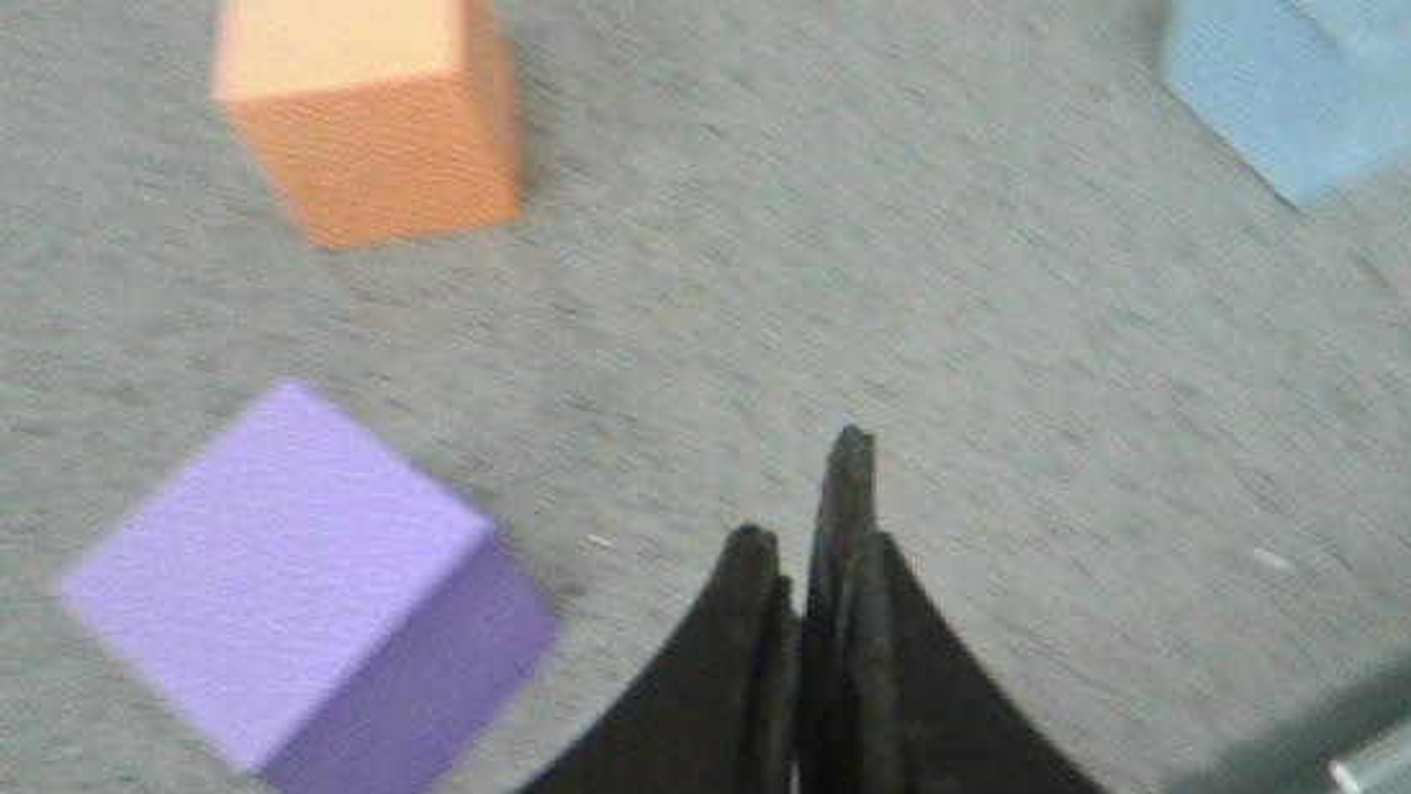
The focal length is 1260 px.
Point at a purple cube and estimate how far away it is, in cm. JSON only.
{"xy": [322, 610], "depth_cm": 23.7}
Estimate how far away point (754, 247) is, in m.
0.357
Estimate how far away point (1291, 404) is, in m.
0.318
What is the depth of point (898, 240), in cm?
35.5
